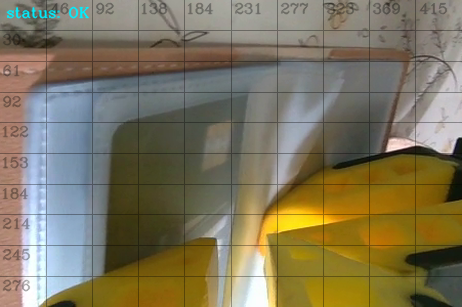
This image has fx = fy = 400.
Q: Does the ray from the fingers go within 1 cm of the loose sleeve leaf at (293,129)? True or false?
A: false
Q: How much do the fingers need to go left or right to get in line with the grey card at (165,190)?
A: left by 1.7 cm
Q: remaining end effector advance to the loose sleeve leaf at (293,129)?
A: 3.8 cm
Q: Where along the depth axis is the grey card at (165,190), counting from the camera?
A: 8.9 cm
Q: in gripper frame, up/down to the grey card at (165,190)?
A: up by 1.7 cm
